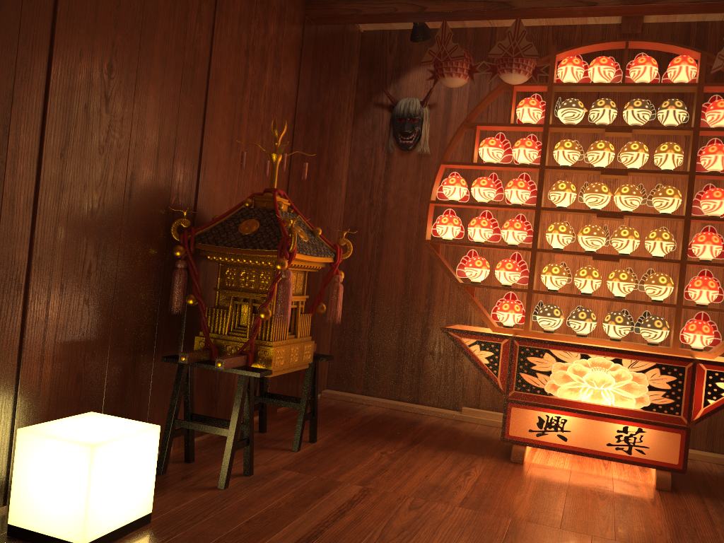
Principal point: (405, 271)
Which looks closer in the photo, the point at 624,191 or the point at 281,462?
the point at 281,462

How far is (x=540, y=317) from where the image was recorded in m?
3.29

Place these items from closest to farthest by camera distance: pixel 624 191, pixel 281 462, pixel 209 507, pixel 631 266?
pixel 209 507, pixel 281 462, pixel 624 191, pixel 631 266

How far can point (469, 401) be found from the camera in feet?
13.2

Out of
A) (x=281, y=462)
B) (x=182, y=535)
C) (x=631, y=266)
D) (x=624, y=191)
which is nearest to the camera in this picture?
(x=182, y=535)

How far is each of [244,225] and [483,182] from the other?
4.49 feet

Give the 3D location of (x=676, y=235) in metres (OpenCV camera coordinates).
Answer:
(1.59, -0.21, 3.68)

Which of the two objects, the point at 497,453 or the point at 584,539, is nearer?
the point at 584,539

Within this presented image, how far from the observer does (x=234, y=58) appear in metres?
2.96

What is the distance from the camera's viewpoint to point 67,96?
81.9 inches

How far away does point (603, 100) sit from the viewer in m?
3.23

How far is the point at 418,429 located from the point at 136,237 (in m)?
1.91

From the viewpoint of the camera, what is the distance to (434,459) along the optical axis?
120 inches

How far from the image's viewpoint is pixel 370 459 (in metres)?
2.93

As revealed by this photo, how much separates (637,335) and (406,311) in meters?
1.45

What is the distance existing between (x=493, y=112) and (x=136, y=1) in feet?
7.58

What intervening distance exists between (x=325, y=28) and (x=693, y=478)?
325cm

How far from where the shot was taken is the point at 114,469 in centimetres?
184

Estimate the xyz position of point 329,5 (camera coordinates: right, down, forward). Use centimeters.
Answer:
(-43, -150, 351)

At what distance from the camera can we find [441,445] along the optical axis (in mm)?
3291

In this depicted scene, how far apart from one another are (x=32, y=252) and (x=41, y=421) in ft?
1.88

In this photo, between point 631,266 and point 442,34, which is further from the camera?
point 631,266

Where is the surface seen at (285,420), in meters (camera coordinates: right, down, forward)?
(-0.67, 0.83, 3.50)
